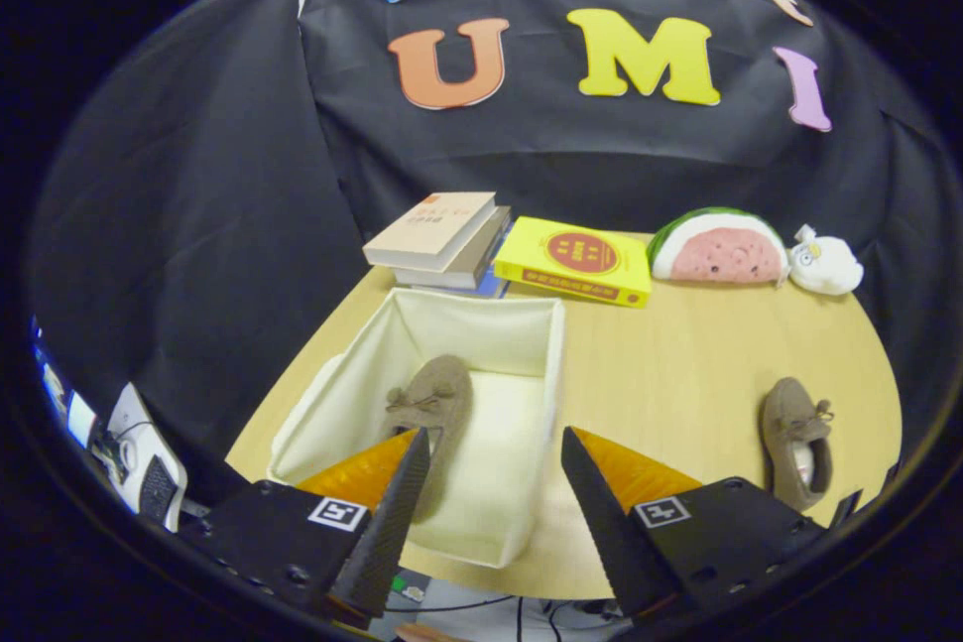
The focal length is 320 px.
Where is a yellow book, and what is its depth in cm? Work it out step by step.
Pixel: (572, 259)
Opposite edges: (502, 244), (649, 276)
Size in pixels = sqrt((649 - 502)^2 + (276 - 244)^2) = 150 px
True size ≈ 26.3 cm
Depth = focal length * true size / size in pixels = 320 * 26.3 / 150 = 56.1 cm
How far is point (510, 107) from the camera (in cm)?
67.5
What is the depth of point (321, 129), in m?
0.743
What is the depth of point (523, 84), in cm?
62.7
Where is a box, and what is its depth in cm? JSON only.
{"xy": [502, 333], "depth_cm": 33.0}
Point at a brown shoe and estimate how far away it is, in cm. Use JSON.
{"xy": [431, 406], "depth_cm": 30.9}
